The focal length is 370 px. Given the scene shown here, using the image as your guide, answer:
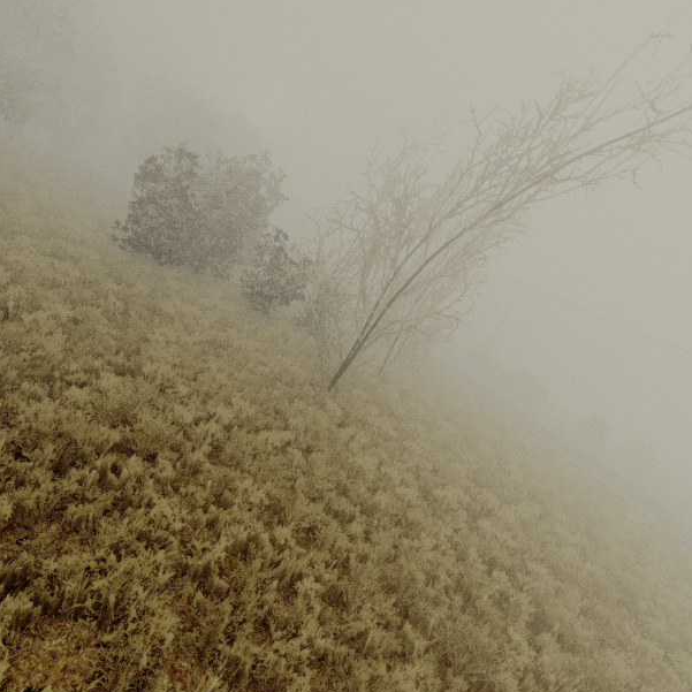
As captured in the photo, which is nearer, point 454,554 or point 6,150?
point 454,554

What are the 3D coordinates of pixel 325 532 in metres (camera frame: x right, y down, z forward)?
(-0.32, 2.88, 5.75)

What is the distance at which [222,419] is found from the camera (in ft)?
23.7

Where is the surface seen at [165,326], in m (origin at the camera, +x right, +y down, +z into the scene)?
(-4.81, -0.53, 9.83)

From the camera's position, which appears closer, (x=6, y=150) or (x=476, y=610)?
(x=476, y=610)

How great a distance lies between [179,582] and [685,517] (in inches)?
1211

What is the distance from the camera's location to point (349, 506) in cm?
680

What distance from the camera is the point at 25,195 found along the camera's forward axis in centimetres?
1543

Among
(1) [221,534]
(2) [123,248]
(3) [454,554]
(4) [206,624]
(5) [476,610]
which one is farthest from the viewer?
(2) [123,248]

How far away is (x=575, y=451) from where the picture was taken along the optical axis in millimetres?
24046

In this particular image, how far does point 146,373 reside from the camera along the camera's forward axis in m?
7.28

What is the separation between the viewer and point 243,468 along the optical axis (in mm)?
6409

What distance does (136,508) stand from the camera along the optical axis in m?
4.83

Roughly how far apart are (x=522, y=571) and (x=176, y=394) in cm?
828

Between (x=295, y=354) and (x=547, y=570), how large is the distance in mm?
9197

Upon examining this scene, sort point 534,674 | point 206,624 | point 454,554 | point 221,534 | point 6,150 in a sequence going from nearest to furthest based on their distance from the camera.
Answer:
point 206,624 → point 221,534 → point 534,674 → point 454,554 → point 6,150

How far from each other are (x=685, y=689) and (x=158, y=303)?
14907 mm

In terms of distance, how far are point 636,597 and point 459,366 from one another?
3397 cm

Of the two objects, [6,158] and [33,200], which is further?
[6,158]

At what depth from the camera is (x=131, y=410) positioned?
5934 mm
